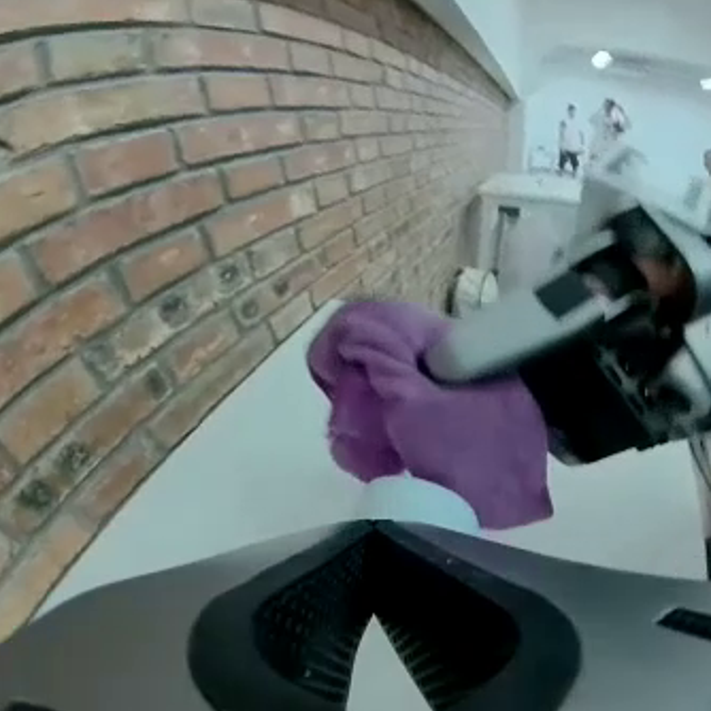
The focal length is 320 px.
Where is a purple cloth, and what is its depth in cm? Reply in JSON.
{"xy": [477, 439], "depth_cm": 12.9}
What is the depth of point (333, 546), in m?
0.088
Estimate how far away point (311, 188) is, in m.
0.521
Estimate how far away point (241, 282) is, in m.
0.434
